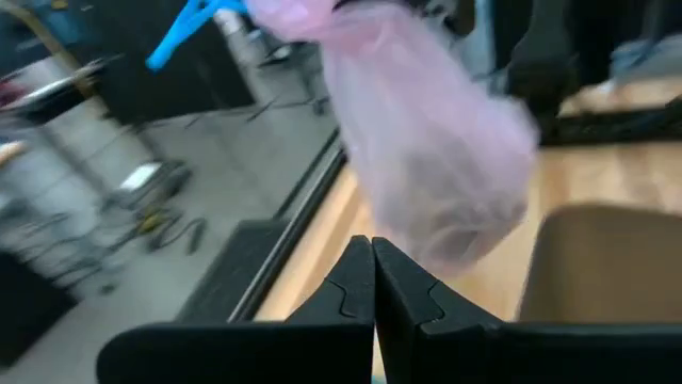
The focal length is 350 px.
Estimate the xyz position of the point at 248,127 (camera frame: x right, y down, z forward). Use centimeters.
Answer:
(-90.5, -64.6, 328.4)

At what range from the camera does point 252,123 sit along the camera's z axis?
3361 mm

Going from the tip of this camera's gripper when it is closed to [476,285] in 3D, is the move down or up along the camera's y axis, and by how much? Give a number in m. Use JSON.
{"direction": "down", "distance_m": 0.091}

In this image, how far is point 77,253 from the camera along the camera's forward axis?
2251 mm

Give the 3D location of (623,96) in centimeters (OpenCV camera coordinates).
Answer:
(47.8, -16.8, 58.1)

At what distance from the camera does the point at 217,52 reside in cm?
316.5

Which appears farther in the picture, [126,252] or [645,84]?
[126,252]

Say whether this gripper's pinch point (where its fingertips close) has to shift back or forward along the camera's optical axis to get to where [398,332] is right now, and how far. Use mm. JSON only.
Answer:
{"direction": "back", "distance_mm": 37}

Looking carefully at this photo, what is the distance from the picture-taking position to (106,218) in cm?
270.7

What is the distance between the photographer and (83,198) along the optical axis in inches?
106.72

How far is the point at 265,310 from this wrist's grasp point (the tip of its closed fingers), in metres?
0.439

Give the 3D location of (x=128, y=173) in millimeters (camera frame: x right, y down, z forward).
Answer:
(-1870, -191, 2972)

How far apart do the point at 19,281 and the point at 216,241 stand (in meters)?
1.020

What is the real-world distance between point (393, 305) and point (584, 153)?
58.3cm

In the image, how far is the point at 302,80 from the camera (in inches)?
110.20

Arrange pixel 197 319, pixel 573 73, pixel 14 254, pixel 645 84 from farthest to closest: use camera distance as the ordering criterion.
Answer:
pixel 14 254
pixel 197 319
pixel 645 84
pixel 573 73

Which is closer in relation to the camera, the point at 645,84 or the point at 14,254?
the point at 645,84

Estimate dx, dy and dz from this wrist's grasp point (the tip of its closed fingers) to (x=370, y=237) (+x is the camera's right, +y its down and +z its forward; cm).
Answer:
(3.2, 4.7, 43.4)

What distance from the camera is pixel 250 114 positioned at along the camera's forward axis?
11.676 feet

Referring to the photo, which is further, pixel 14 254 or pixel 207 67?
pixel 207 67

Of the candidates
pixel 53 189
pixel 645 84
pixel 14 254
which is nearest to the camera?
pixel 645 84

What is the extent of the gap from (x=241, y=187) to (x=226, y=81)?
4.652ft

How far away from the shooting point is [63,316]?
2.006 meters

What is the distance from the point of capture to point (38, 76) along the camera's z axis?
7.106ft

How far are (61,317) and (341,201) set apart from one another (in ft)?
7.396

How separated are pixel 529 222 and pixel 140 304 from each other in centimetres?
205.4

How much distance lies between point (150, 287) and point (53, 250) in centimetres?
78.1
